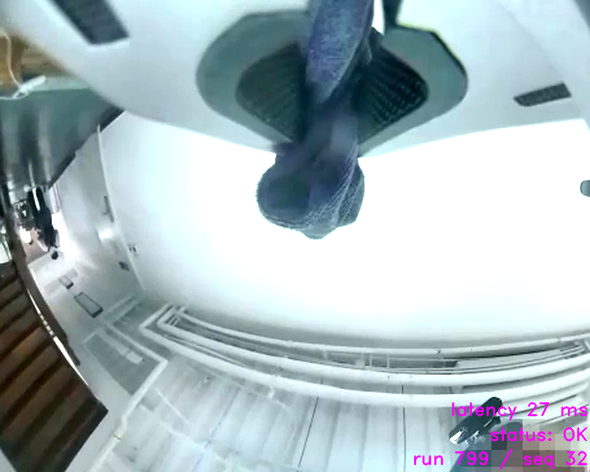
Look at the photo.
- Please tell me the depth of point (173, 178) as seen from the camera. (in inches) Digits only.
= 56.2
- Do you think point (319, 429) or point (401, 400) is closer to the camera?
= point (401, 400)
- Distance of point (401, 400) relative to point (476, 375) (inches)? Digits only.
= 24.6
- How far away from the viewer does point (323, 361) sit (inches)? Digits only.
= 55.0
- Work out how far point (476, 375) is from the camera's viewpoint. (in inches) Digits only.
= 32.4
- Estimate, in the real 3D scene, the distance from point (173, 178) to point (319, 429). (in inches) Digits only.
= 86.3
